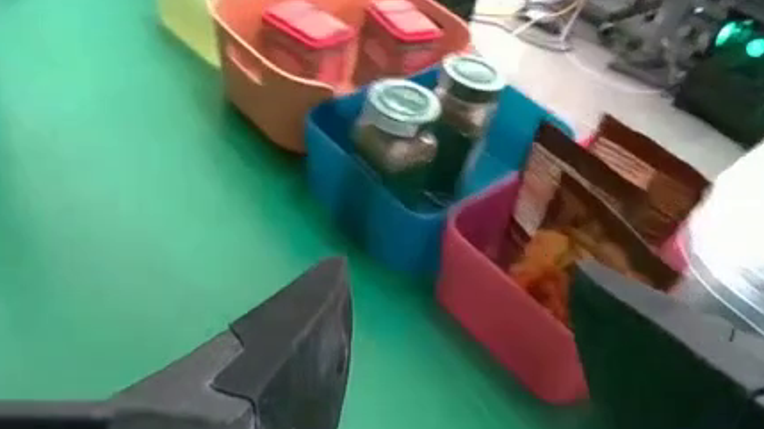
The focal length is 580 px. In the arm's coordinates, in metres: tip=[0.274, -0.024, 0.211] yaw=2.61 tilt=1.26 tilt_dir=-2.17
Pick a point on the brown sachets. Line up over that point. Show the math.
Brown sachets: at (608, 196)
Going straight down, the gripper lands: below the image
Offset right in the image ~ 0.122 m
Offset up in the image ~ 0.175 m
Image right, in the arm's axes = (cos(yaw), sin(yaw)) = (cos(2.61), sin(2.61)) = (-0.862, 0.507)
Image up, in the arm's axes = (-sin(yaw), cos(yaw)) = (-0.507, -0.862)
Move = offset right * image right + offset up * image up = 0.122 * (-0.862, 0.507) + 0.175 * (-0.507, -0.862) = (-0.194, -0.089) m
Goal = tip + move = (0.274, -0.024) + (-0.194, -0.089) = (0.080, -0.113) m
Length of the move = sqrt((-0.194)**2 + (-0.089)**2) = 0.213 m
Lined up before the move (within 0.02 m)? 0.213 >= 0.02, so no
